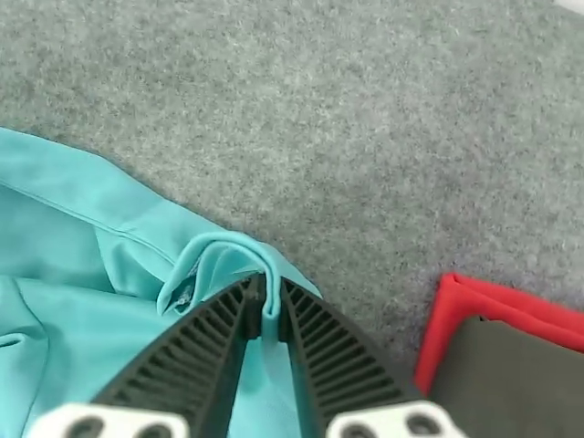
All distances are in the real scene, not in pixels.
A straight line from the spot at pixel (x=108, y=194) to the spot at pixel (x=185, y=182) would be 4.5 cm long.
The spot at pixel (x=566, y=400) has a depth from the camera of 21.3 cm.
In camera coordinates, the spot at pixel (x=323, y=272) has a depth of 25.9 cm.
The spot at pixel (x=109, y=190) sits 22.2 cm from the camera.
